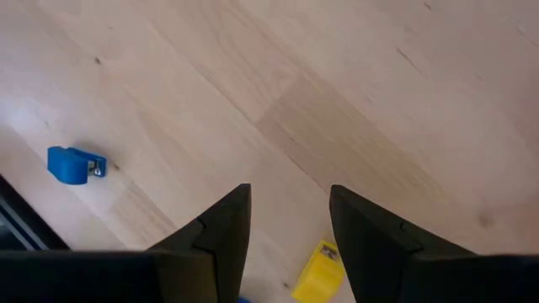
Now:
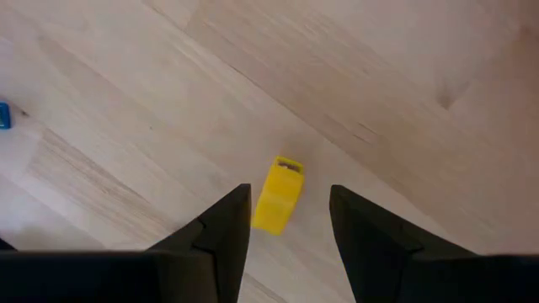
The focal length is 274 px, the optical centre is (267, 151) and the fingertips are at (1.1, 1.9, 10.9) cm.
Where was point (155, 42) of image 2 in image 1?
[230, 130]
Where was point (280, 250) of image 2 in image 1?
out of view
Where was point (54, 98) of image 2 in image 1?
[142, 159]
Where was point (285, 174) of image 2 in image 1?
[328, 264]
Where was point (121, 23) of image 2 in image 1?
[206, 112]
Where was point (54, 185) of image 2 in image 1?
[129, 226]
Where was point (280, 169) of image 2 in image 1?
[323, 256]
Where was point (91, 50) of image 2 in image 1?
[178, 129]
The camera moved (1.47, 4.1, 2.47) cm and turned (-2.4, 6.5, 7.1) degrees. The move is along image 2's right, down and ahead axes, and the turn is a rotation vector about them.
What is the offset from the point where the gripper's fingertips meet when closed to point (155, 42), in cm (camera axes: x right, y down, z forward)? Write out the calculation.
Match in image 1: (230, 130)
Lens distortion: small
With the camera's turn undone = (230, 130) rotated by (2.4, -6.5, -7.1) degrees = (194, 125)
Shift in y = 125 − 42 = 83 px
Pixels from centre = 125 − 151 = -26 px
Depth = (focal length × move down − pixels from centre × move ahead) / shift = (274 × 4.1 − (-26) × 2.47) / 83 = (1123.4 − (-64.22)) / 83 = 1187.62 / 83 = 14.3 cm
Right of the camera = (x − centre x) × depth / focal length = (155 − 267) × 14.3 / 274 = -5.8 cm
Down from the camera = (y − centre y) × depth / focal length = (42 − 151) × 14.3 / 274 = -5.7 cm
Offset = (right, down, depth) − fingertips = (-5.8, -5.7, 14.3) − (1.1, 1.9, 10.9) = (-6.9, -7.6, 3.4) cm
Between the fingers? no
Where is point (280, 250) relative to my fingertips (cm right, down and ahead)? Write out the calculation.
Match in image 1: out of view, so can't triangulate
Depth by eye ≈ 15.8 cm
Right of the camera = (x − centre x) × depth / focal length = (280 − 267) × 15.8 / 274 = 0.7 cm
Down from the camera = (y − centre y) × depth / focal length = (250 − 151) × 15.8 / 274 = 5.7 cm
Offset = (right, down, depth) − fingertips = (0.7, 5.7, 15.8) − (1.1, 1.9, 10.9) = (-0.4, 3.8, 4.9) cm
Between the fingers? no
